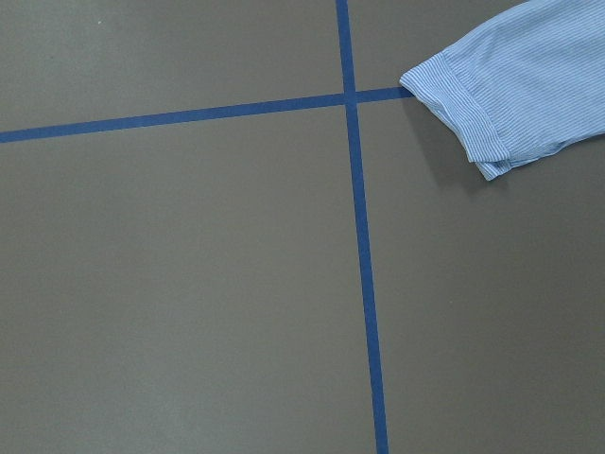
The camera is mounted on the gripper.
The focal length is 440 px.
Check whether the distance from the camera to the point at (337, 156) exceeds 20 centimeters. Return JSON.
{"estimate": true}

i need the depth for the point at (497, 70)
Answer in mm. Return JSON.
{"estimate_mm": 367}

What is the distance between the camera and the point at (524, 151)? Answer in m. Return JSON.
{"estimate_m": 0.357}

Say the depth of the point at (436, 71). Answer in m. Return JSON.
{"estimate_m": 0.370}

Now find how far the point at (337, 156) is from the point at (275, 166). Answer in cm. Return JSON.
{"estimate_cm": 5.4}

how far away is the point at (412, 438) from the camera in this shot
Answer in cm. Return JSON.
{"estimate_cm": 37.3}

